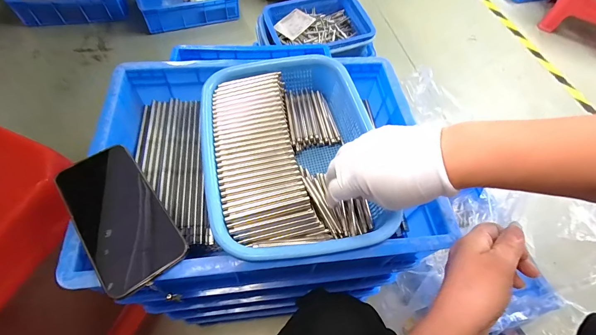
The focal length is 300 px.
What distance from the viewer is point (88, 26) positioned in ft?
4.070

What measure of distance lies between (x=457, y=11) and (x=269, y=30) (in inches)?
41.46

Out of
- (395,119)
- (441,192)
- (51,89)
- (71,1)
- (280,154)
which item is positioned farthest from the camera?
(71,1)

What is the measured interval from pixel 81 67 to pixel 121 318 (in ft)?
3.238

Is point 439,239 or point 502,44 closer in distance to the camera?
point 439,239

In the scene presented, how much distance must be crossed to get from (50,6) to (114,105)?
48.30 inches

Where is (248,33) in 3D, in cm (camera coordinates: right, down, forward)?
(-22.6, -60.8, 135.4)

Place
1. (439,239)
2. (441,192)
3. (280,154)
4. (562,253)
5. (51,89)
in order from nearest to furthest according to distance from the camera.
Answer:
1. (441,192)
2. (439,239)
3. (280,154)
4. (562,253)
5. (51,89)

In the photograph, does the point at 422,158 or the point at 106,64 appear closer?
the point at 422,158

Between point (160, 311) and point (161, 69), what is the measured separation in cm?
36.1

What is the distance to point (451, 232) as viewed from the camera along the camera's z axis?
328 millimetres

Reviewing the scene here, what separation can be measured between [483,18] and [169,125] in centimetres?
153.1

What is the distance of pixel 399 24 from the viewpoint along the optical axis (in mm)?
1431

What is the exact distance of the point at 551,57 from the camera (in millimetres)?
1340

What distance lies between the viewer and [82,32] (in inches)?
48.26

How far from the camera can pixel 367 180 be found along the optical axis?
0.276 metres

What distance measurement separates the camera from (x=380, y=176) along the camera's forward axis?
0.883 feet

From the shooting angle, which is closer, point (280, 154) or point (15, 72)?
point (280, 154)

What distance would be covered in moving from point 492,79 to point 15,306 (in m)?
1.624

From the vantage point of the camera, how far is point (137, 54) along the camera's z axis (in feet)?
3.789

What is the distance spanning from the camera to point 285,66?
0.441 meters

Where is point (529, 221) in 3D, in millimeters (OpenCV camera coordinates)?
(529, 123, 684)

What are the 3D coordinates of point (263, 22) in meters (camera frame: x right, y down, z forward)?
(-0.106, -0.444, 0.913)
